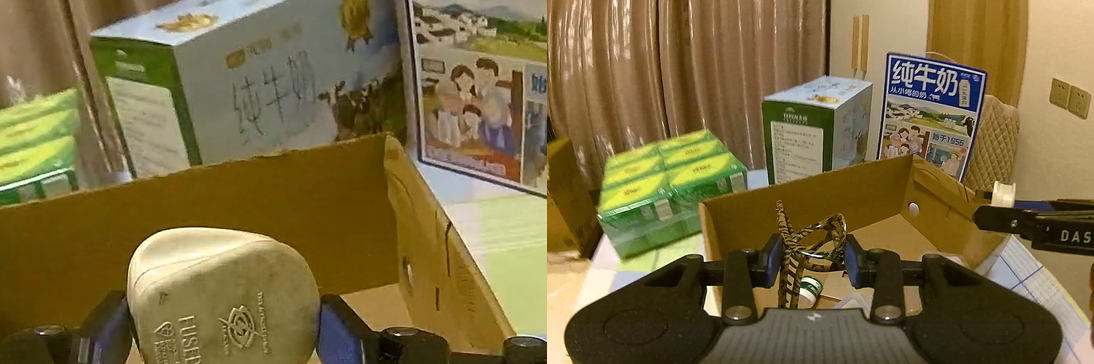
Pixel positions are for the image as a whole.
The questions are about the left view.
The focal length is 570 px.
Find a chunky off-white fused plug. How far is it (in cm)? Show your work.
Position in the image: (225, 305)
Opposite edges: (132, 319), (319, 302)
Apparent span = √((319 − 132)² + (319 − 302)²) = 188 px
True span ≈ 4.2 cm
Distance from the camera = focal length × true span / apparent span = 570 × 4.2 / 188 = 12.7 cm
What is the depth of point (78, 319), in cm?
42.5
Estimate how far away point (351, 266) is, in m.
0.41
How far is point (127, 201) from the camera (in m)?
0.37
